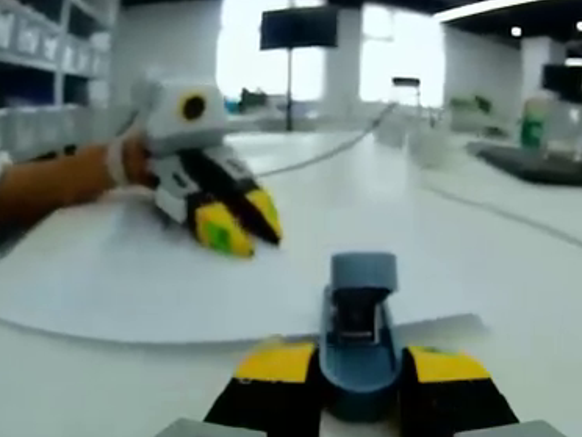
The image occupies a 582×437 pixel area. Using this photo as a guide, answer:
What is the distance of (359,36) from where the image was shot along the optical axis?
4145mm

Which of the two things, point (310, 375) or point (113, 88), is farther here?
point (113, 88)

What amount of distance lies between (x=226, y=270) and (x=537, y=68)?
6094mm

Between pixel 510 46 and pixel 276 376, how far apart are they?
6464 mm

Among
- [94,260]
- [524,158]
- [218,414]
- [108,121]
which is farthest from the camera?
[108,121]

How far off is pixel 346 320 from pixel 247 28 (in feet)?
15.033

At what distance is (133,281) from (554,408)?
23.2cm

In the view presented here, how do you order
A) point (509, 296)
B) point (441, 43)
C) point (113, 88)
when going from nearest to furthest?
point (509, 296) < point (113, 88) < point (441, 43)

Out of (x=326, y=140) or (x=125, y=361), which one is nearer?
(x=125, y=361)

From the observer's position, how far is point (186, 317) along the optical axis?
16.3 centimetres

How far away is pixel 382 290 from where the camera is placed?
10.3 centimetres

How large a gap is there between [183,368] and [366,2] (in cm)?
515.2

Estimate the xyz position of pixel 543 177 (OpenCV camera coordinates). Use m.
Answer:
(0.387, -0.059, 0.403)

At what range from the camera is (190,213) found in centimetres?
24.8

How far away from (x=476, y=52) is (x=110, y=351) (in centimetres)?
588.0

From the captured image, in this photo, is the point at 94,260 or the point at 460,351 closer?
the point at 460,351

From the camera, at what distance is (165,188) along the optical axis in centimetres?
25.9

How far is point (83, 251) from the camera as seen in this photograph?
236mm

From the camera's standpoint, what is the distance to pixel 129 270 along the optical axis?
0.210 metres

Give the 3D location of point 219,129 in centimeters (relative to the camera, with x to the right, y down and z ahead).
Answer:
(-6.9, -8.2, 30.1)

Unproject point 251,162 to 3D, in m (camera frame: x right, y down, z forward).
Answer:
(-0.071, -0.098, 0.577)

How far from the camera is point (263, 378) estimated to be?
0.275 feet

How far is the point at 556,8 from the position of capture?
2968 mm
